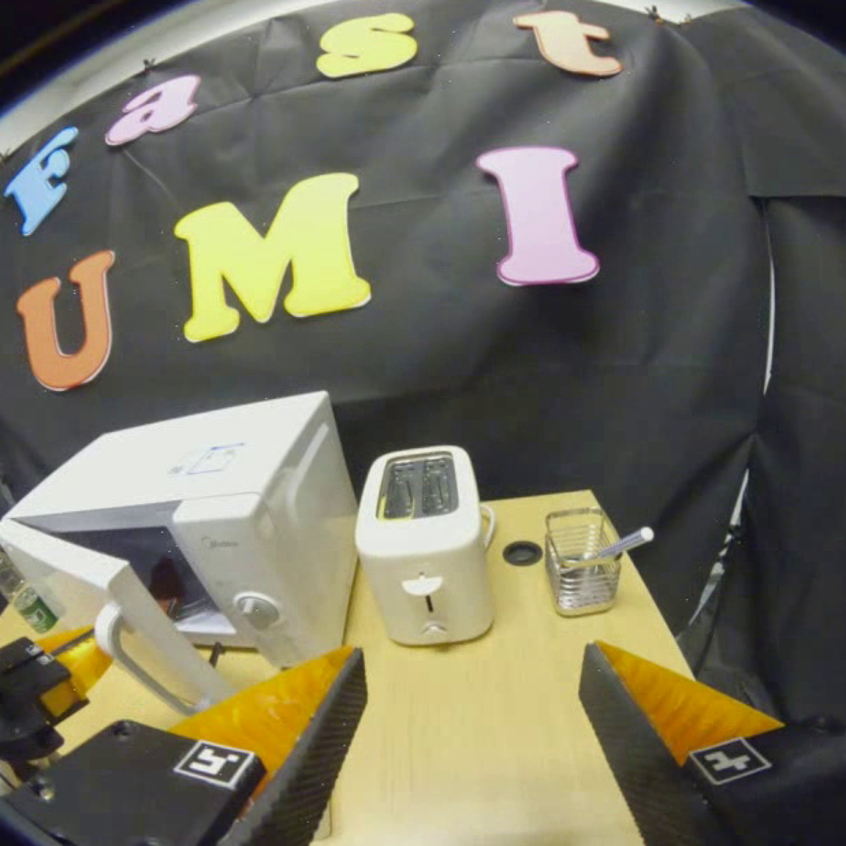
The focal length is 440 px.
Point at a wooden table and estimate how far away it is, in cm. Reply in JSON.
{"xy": [479, 761], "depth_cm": 31.4}
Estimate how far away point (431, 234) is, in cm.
59.4
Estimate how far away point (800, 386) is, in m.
0.570
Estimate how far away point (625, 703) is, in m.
0.097
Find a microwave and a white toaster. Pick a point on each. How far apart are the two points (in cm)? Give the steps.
Microwave: at (219, 481), depth: about 34.3 cm
White toaster: at (424, 550), depth: about 38.4 cm
Difference in the image plane: about 19.3 cm
Depth difference = 38.4 - 34.3 = 4.1 cm
Straight-line distance = sqrt(difference in the image plane^2 + depth difference^2) = sqrt(19.3^2 + 4.1^2) = 19.7 cm
